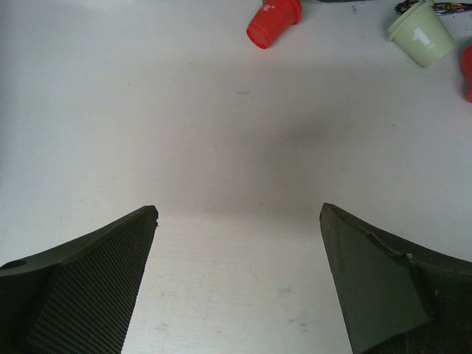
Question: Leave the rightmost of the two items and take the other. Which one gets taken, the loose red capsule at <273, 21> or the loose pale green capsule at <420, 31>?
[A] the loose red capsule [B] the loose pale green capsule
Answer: A

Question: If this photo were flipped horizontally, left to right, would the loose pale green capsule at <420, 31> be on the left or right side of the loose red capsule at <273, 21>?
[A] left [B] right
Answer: A

